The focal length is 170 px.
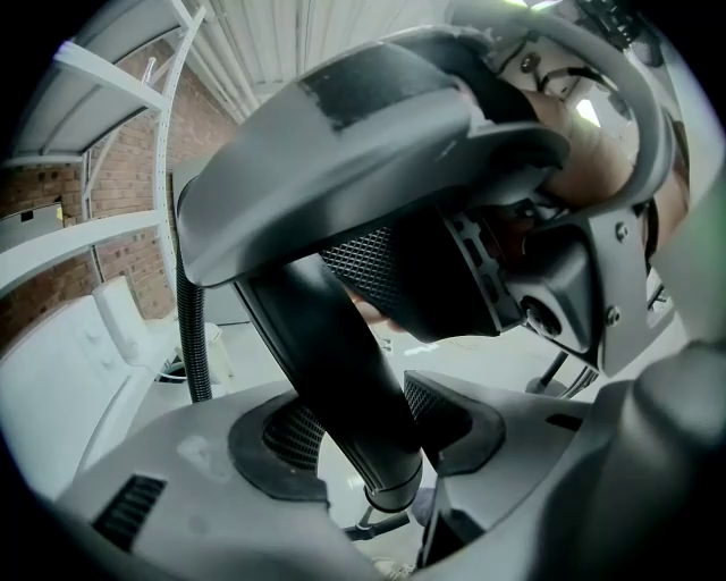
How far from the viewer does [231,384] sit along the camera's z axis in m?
0.824

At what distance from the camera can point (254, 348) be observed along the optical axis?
44.30 inches

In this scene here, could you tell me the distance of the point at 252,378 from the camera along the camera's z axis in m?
0.896

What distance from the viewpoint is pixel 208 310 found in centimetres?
128.0

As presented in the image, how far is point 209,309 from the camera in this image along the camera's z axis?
1279mm

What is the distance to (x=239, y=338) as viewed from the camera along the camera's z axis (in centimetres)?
119.2

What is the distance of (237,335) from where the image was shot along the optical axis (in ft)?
4.025

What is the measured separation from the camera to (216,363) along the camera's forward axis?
0.735 meters

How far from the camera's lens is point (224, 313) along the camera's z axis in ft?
4.384
